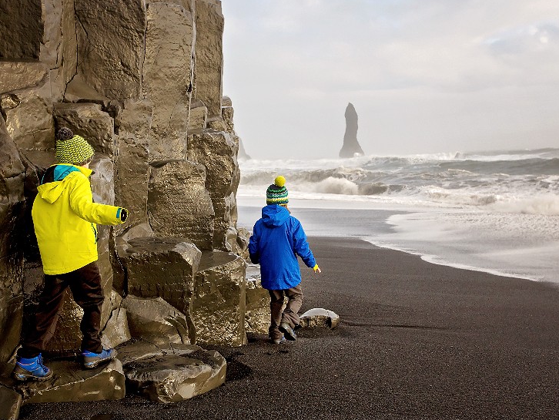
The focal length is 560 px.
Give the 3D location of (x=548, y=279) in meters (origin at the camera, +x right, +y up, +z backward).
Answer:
(3.60, -0.93, -7.50)

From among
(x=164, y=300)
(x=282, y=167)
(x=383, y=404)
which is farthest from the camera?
(x=282, y=167)

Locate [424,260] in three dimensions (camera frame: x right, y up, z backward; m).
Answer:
(2.27, -0.79, -8.75)

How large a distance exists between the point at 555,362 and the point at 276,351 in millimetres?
2151

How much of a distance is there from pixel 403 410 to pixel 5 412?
2.18 m

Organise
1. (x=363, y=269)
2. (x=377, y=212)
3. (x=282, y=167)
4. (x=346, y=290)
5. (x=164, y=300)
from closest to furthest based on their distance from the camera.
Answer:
(x=164, y=300), (x=346, y=290), (x=363, y=269), (x=377, y=212), (x=282, y=167)

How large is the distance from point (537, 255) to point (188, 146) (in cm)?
650

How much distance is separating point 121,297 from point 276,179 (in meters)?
1.61

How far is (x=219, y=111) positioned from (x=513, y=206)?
12975 millimetres

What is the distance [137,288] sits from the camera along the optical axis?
4152mm

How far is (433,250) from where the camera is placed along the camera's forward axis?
9.83 m

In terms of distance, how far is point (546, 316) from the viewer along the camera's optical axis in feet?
18.8

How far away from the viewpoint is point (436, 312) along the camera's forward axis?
5.76 metres

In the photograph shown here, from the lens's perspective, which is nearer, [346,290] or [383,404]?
[383,404]

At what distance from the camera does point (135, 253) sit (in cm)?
411

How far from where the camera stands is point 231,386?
3.54 m

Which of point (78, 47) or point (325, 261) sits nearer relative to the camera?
point (78, 47)

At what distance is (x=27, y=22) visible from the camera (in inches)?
154

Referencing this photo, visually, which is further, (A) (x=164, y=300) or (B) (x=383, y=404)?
(A) (x=164, y=300)

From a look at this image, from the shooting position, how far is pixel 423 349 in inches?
177

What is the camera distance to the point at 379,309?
19.2ft

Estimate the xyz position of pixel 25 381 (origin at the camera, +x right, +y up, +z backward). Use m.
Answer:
(-1.40, -0.94, -3.06)

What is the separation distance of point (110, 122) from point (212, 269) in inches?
53.4
